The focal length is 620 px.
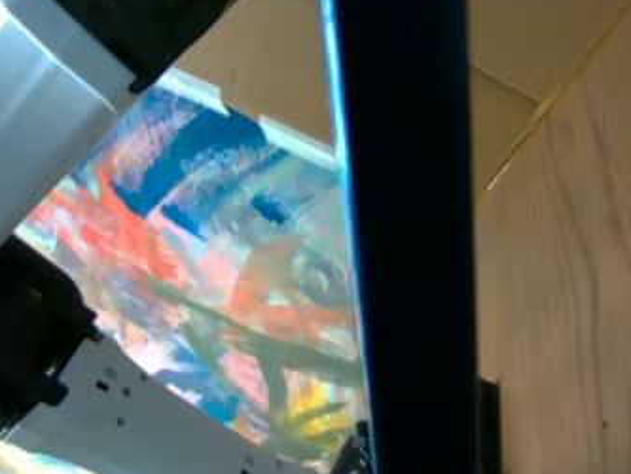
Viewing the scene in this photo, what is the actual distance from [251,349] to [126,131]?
1.620 feet

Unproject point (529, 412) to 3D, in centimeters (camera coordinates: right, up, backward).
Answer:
(18.7, -15.3, -51.3)

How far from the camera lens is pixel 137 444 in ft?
1.212

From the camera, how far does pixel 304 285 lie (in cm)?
110.4

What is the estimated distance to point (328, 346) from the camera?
3.918 ft

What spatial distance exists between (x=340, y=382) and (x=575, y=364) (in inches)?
32.02

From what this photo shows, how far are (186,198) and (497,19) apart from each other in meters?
0.559

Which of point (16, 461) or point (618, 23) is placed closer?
point (618, 23)

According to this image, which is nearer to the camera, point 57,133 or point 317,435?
point 57,133

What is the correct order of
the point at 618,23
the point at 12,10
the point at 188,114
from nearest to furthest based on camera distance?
the point at 12,10 → the point at 618,23 → the point at 188,114

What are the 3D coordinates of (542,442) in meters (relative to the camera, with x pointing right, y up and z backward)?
(0.184, -0.167, -0.475)

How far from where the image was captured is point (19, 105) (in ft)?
0.765

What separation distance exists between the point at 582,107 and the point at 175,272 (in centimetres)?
74.7

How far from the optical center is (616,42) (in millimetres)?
656

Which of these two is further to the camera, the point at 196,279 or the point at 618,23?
the point at 196,279

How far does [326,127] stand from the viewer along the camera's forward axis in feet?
2.848

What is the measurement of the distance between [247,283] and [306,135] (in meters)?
0.352

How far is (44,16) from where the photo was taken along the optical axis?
0.692ft

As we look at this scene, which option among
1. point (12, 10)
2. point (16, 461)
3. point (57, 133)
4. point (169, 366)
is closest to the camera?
point (12, 10)

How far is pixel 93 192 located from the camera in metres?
1.048

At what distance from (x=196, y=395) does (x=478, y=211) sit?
30.61 inches

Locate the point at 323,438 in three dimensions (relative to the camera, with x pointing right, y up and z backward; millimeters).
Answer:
(20, -455, -1377)

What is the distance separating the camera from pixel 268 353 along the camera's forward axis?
1.233 metres
